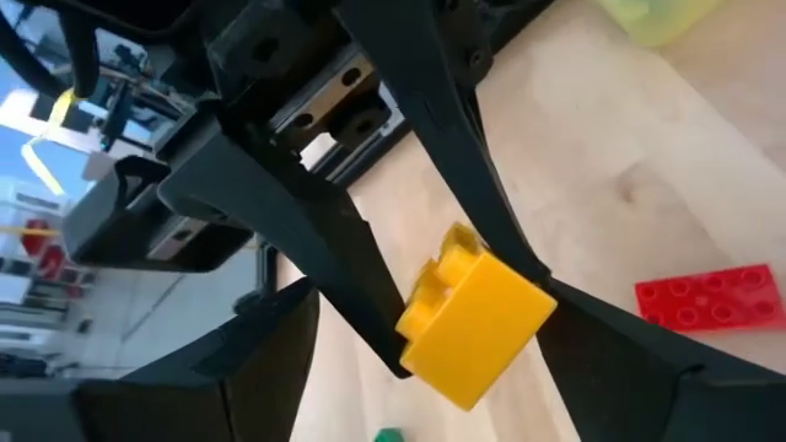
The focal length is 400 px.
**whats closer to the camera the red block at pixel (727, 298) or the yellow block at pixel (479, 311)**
The yellow block

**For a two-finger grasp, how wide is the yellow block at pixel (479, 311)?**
About 2.9 centimeters

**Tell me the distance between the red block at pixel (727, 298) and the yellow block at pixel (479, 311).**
About 19.8 centimeters

